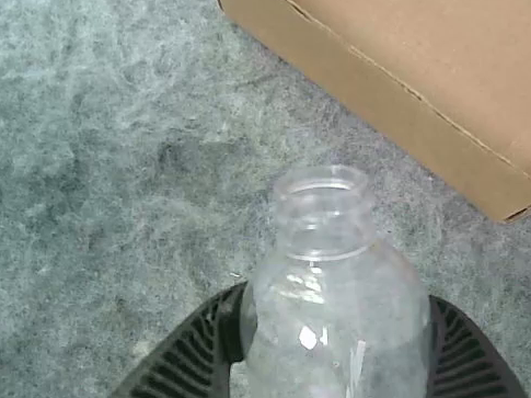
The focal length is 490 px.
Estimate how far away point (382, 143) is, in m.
0.211
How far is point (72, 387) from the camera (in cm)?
19.9
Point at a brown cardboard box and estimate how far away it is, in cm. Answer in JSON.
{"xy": [503, 70], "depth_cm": 21.3}
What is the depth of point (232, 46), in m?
0.219
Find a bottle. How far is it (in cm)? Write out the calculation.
Position in the image: (335, 307)
Endpoints: (242, 326), (428, 326)
Span in the image = 428 - 242 = 186 px
True span ≈ 4.6 cm
Depth = focal length · true span / span in the image = 490 · 4.6 / 186 = 12.1 cm
